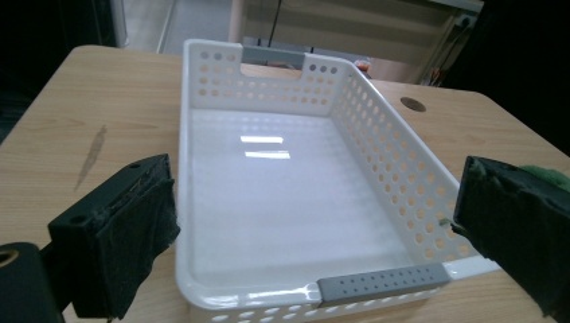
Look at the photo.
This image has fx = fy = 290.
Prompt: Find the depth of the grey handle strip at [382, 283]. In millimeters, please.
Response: approximately 167 millimeters

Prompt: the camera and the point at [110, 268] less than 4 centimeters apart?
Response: nope

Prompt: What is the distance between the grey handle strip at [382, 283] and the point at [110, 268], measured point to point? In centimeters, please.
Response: approximately 14.8 centimeters

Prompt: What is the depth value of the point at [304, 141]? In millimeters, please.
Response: approximately 367 millimeters

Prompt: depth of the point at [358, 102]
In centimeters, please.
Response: approximately 35.9 centimeters

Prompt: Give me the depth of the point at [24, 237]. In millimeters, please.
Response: approximately 207 millimeters

